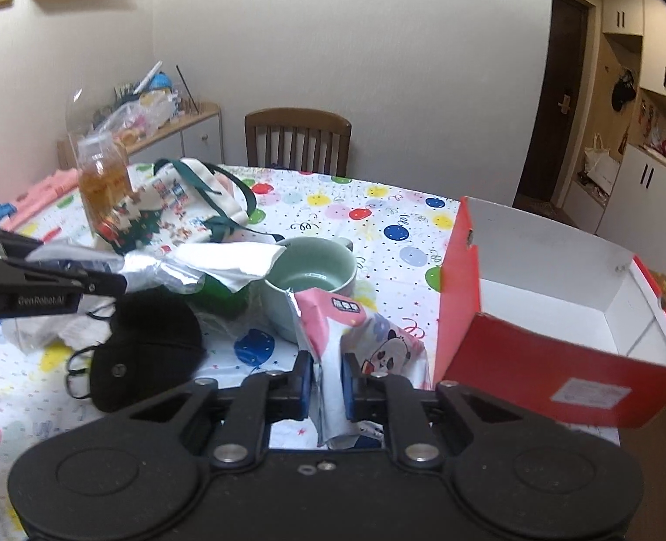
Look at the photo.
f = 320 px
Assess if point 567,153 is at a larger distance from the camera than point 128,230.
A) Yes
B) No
A

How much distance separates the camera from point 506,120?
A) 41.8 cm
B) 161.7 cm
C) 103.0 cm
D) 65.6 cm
C

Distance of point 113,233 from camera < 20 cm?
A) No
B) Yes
A

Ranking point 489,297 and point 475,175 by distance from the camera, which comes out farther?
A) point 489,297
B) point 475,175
B

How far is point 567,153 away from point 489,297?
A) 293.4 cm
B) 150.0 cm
A

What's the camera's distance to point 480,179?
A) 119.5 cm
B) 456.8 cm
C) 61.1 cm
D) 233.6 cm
A

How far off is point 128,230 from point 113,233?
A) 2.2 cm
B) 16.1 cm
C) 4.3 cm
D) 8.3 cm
A

